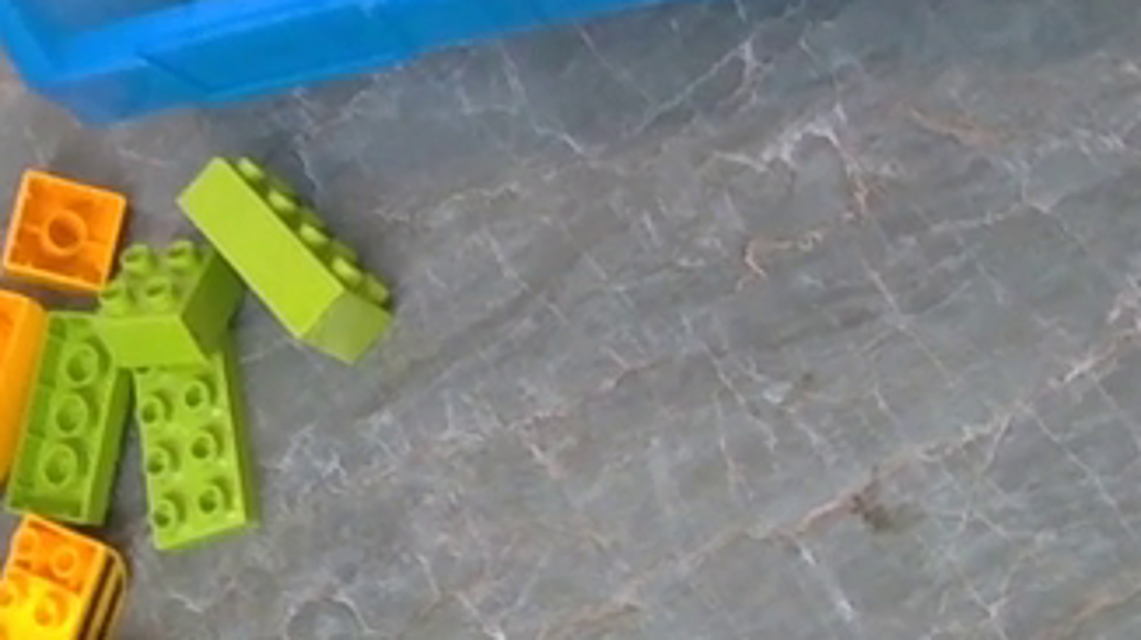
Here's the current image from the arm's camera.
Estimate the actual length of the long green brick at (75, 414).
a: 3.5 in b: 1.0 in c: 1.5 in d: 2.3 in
d: 2.3 in
